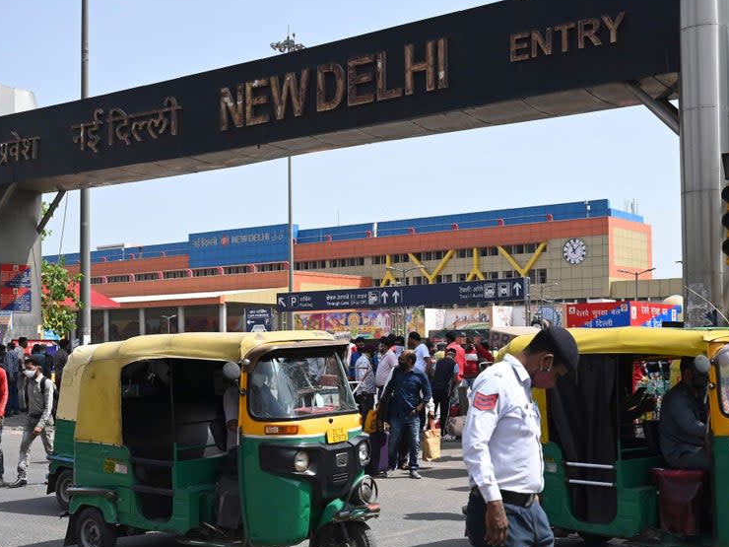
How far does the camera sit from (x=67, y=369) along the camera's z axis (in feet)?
37.3

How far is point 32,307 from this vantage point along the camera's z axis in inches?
1042

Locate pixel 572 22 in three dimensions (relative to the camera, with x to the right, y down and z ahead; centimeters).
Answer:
(320, -386, 1670)

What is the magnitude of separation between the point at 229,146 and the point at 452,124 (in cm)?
492

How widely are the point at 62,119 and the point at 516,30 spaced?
461 inches

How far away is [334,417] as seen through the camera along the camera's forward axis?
884 centimetres

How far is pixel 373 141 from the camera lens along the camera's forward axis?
2021 centimetres

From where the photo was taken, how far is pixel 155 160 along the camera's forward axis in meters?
22.6

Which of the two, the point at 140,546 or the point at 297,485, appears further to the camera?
the point at 140,546

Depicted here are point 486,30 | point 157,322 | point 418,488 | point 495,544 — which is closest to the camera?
point 495,544

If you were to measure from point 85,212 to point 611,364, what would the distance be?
60.7 feet

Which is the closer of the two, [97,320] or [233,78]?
[233,78]

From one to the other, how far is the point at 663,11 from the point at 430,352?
9.03m

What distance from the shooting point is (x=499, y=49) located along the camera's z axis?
57.8ft

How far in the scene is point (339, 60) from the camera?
1978 cm

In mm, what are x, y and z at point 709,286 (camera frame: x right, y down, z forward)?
(4694, 175, 14695)

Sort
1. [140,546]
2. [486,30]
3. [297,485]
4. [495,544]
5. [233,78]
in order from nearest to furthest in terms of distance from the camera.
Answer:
1. [495,544]
2. [297,485]
3. [140,546]
4. [486,30]
5. [233,78]

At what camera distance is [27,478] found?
14.8 metres

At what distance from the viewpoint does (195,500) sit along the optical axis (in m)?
8.89

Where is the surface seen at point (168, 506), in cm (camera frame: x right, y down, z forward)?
(-169, 200, 928)

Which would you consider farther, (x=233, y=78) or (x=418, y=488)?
(x=233, y=78)

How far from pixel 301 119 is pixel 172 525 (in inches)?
486

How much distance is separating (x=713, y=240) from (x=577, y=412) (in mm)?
6814
